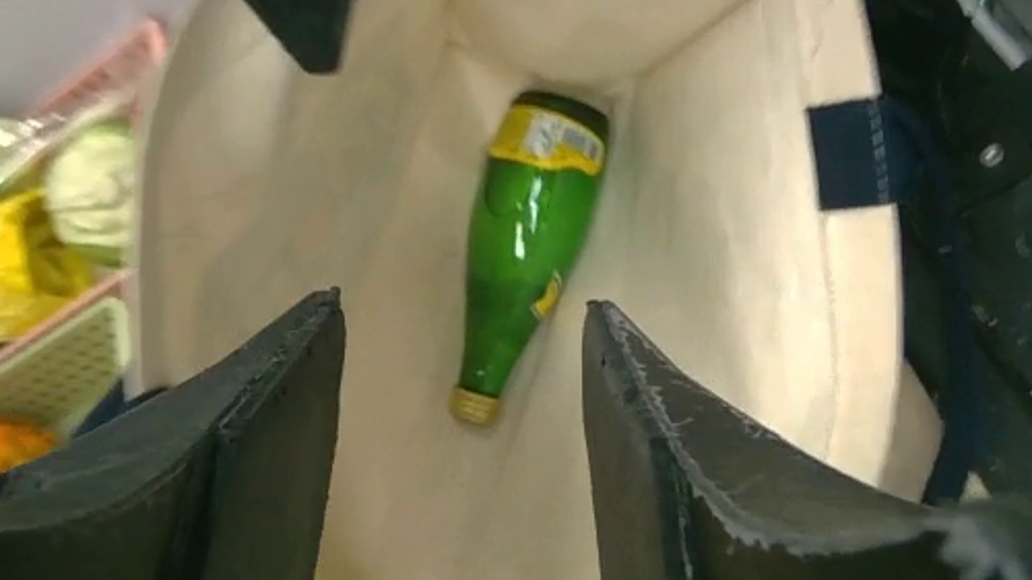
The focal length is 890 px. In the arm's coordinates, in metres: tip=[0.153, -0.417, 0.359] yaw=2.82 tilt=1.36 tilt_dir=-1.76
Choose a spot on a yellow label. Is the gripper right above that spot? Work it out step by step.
Yellow label: pixel (547, 139)
Spot straight below the gripper: (867, 520)
Offset right in the picture: about -0.120 m
Offset up in the picture: about 0.197 m
Picture right, in the arm's axes = (cos(yaw), sin(yaw)) = (cos(2.82), sin(2.82)) = (-0.949, 0.316)
Picture up, in the arm's axes = (-sin(yaw), cos(yaw)) = (-0.316, -0.949)
Move = offset right * picture right + offset up * picture up = -0.120 * (-0.949, 0.316) + 0.197 * (-0.316, -0.949) = (0.052, -0.225) m
New position = tip + move = (0.153, -0.417) + (0.052, -0.225) = (0.205, -0.642) m
Length of the move = sqrt(0.052^2 + (-0.225)^2) = 0.231 m
Lined up (within 0.02 m)? 0.231 >= 0.02, so no
